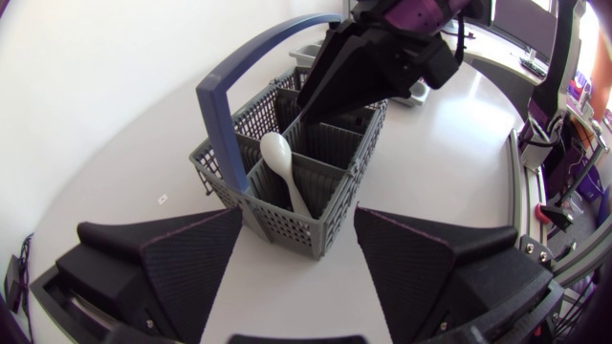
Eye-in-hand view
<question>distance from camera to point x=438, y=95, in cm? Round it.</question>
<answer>Looks like 45 centimetres.</answer>
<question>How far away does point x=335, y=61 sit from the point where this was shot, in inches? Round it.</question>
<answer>I'd say 6 inches.</answer>
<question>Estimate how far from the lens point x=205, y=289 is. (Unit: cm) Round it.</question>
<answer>That's 7 centimetres.</answer>
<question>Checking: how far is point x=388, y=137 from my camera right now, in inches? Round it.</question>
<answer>It's about 14 inches away.</answer>
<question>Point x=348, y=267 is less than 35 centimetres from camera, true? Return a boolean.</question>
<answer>True</answer>
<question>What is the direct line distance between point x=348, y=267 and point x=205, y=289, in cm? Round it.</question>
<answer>It comes to 20 centimetres.</answer>
